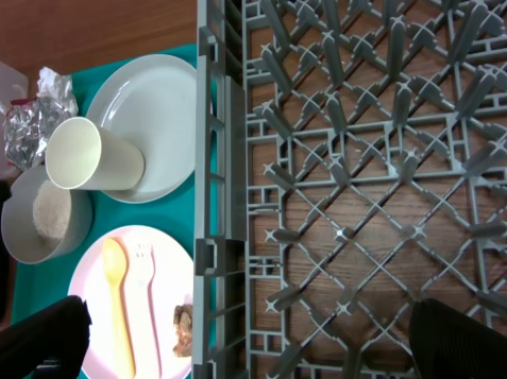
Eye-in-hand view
Operator: Would the gripper's fingertips be past the teal tray seen at (165, 213) after a 400 mm push forward?
A: Yes
B: No
Robot: A
Operator: How should the gripper move sideways to get away from the cup: to the left or to the right?
A: right
B: left
Robot: A
Operator: Seen in this image, does the gripper lie left or right of the teal tray seen at (165, 213)?
A: right
B: left
Robot: A
Operator: Does a 200 mm forward stroke of the gripper leave the fingertips short of the cup?
A: Yes
B: No
Robot: A
